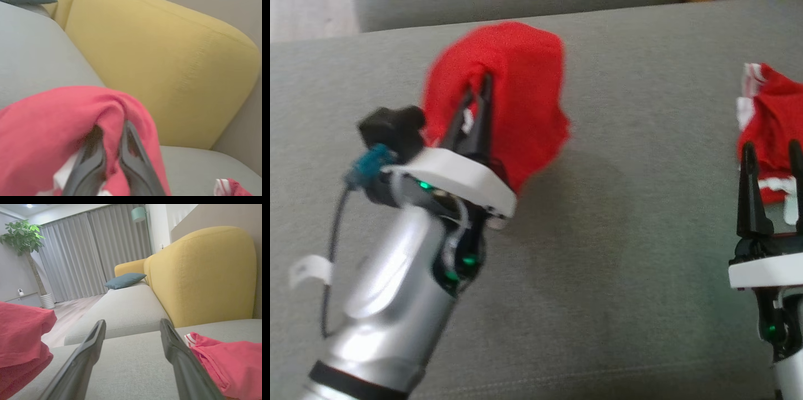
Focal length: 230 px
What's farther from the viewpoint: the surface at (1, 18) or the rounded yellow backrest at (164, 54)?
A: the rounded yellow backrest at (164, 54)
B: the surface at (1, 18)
B

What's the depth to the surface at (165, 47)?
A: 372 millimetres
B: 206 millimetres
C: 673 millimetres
C

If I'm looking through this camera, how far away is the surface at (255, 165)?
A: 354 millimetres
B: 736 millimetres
B

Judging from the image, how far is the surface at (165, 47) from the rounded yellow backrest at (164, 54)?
21 millimetres.

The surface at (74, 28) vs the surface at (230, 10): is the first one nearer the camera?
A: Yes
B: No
B

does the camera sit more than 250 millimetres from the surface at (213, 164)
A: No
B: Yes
B

